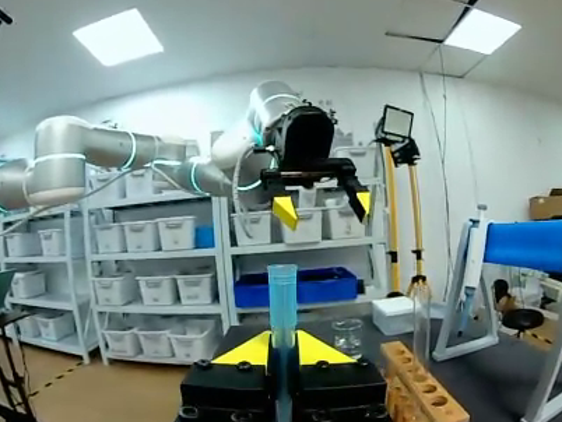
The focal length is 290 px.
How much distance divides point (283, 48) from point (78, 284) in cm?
303.2

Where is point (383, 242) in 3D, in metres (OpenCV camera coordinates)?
(0.738, 0.220, 2.025)

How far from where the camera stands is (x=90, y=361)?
78.25 inches

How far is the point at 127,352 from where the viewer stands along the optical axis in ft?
6.395

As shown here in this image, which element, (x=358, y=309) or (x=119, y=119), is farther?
(x=119, y=119)

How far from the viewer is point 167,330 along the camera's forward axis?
202.7 centimetres

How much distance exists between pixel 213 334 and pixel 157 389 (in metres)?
0.640

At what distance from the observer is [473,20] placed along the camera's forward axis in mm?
1643

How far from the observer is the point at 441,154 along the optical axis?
101.71 inches

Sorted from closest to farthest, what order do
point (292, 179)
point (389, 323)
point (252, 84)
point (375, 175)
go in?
point (292, 179) → point (389, 323) → point (375, 175) → point (252, 84)

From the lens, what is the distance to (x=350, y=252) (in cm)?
253.8

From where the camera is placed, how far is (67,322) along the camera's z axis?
2250 millimetres

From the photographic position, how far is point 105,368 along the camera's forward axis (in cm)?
189.6

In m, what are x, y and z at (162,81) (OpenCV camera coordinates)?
(-1.204, -1.335, 2.645)

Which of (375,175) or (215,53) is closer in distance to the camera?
(375,175)

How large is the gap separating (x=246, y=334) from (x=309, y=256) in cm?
180.6

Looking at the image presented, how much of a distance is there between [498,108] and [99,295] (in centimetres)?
450.7

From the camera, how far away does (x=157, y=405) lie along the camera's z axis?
143.5 cm

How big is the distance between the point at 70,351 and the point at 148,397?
115.0 centimetres

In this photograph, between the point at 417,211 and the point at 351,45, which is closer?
the point at 417,211

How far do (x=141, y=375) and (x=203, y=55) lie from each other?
273.6cm

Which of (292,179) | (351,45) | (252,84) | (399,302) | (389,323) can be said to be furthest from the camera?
(252,84)

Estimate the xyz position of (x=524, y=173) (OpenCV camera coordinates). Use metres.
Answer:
(2.845, -0.487, 2.560)
